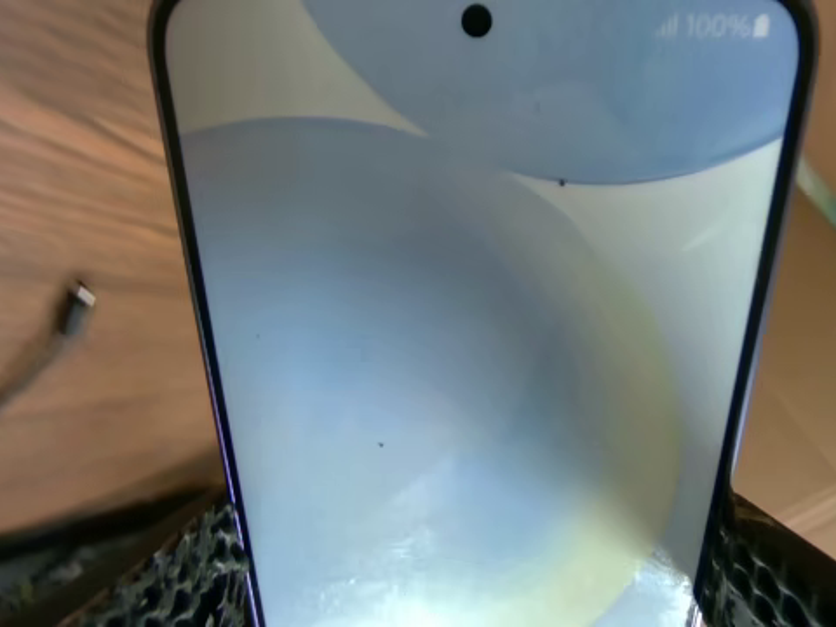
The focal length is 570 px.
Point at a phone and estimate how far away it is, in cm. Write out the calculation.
Pixel: (481, 176)
Edge pixels: (197, 313), (761, 313)
Size in pixels = 761 - 197 = 564 px
True size ≈ 7.3 cm
Depth = focal length * true size / size in pixels = 570 * 7.3 / 564 = 7.4 cm
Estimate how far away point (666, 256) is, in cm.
7.0
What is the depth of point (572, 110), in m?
0.065
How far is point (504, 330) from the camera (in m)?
0.074
